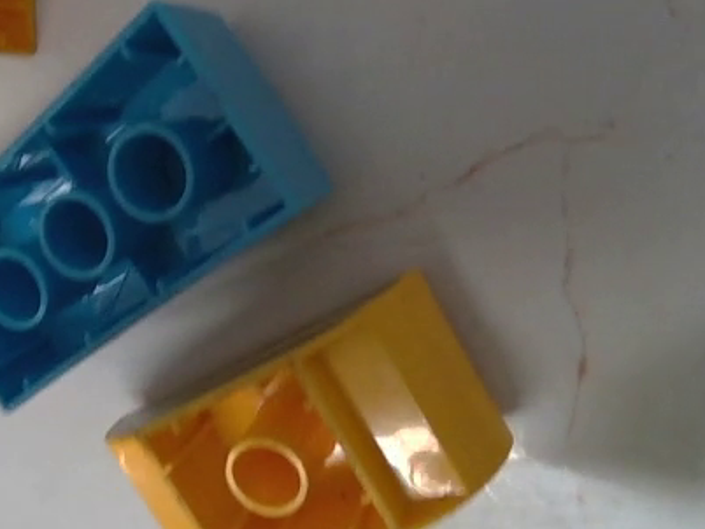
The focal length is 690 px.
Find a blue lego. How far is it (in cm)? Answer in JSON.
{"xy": [167, 158], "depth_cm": 10.0}
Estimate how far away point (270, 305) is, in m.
0.118
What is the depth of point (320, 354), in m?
0.096
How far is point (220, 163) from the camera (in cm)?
9.8
